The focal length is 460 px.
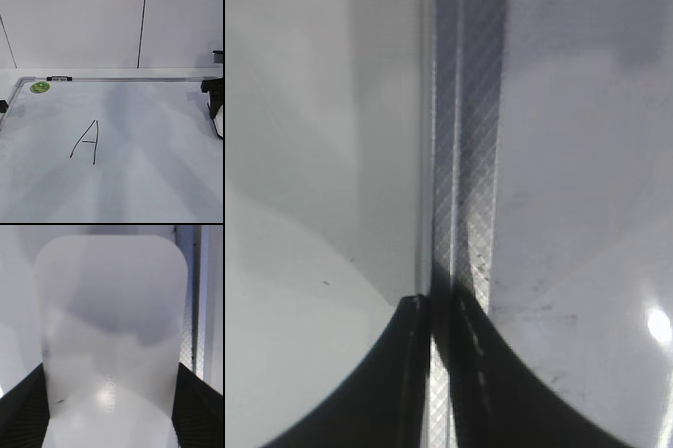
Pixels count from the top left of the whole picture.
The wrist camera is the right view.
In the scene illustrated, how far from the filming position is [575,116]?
113 mm

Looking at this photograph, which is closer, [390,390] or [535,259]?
[390,390]

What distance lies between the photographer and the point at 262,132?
0.348 feet

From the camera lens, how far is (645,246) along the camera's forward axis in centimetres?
13.1

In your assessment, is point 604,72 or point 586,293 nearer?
point 604,72

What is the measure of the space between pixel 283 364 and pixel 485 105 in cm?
9.1

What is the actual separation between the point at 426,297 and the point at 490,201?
2.9 cm

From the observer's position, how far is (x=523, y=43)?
104 millimetres

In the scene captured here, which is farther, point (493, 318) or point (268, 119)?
point (493, 318)

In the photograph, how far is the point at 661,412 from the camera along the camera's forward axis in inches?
6.25

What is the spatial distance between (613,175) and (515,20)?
0.047 m

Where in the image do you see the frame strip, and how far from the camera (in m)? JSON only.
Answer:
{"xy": [459, 141], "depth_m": 0.110}

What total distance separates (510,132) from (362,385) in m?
0.067

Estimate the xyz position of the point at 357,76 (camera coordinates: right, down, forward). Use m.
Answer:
(-0.021, -0.034, 0.106)

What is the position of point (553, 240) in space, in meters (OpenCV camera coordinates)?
(0.028, 0.004, 0.125)

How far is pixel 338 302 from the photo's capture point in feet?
0.417

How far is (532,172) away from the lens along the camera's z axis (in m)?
0.116

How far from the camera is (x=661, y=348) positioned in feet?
0.485
